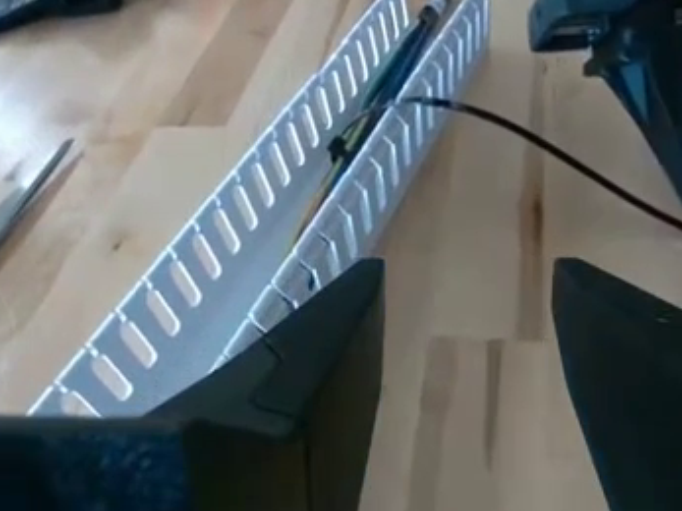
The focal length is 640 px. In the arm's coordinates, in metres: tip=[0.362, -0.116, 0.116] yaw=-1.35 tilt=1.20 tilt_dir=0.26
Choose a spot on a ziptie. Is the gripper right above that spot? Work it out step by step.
Ziptie: at (570, 162)
Spot straight below the gripper: below the picture
Offset right in the picture ≈ 0.056 m
Offset up in the picture ≈ 0.162 m
Picture right, in the arm's axes = (cos(yaw), sin(yaw)) = (cos(-1.35), sin(-1.35)) = (0.219, -0.976)
Picture up, in the arm's axes = (-sin(yaw), cos(yaw)) = (0.976, 0.219)
Move = offset right × picture right + offset up × picture up = 0.056 × (0.219, -0.976) + 0.162 × (0.976, 0.219) = (0.170, -0.019) m
Target = tip + move = (0.362, -0.116) + (0.170, -0.019) = (0.532, -0.135) m
Distance to move = √(0.170² + (-0.019)²) = 0.171 m
Lined up (within 0.02 m)? 0.171 ≥ 0.02, so no
